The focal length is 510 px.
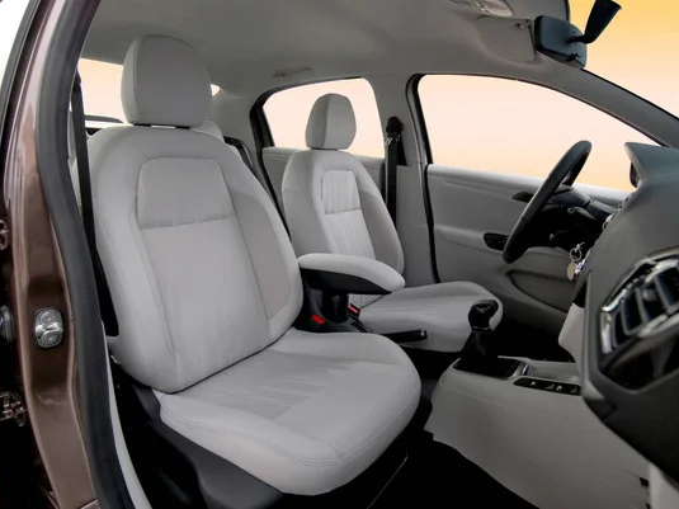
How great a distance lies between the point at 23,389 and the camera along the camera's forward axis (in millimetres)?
871

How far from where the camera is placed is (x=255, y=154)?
415 cm

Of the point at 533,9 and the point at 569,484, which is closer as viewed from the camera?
the point at 569,484

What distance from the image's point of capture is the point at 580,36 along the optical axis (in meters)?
1.92

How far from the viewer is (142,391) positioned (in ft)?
4.45

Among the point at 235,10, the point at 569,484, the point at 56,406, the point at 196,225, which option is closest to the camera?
the point at 56,406

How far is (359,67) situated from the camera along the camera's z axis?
2.99 metres

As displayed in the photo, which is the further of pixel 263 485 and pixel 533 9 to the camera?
pixel 533 9

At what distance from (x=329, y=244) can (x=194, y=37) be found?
1.38 meters

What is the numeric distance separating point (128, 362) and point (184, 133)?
2.29 ft

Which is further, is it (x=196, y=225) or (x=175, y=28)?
(x=175, y=28)

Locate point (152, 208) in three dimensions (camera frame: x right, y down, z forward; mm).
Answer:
(-522, -128, 1427)

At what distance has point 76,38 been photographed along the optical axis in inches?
34.5

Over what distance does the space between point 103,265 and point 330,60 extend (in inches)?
84.8

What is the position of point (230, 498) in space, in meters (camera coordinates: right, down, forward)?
(-0.22, 0.49, 1.02)

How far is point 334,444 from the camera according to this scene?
1.13 metres

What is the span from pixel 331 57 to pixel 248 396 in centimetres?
218

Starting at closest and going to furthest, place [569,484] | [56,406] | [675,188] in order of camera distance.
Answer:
[675,188] < [56,406] < [569,484]

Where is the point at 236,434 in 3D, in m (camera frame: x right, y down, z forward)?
(-0.23, 0.40, 1.14)

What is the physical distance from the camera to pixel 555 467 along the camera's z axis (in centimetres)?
130

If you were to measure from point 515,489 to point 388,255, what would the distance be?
1.62 meters

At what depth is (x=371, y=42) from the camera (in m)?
2.59

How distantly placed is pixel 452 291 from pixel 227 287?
130 centimetres
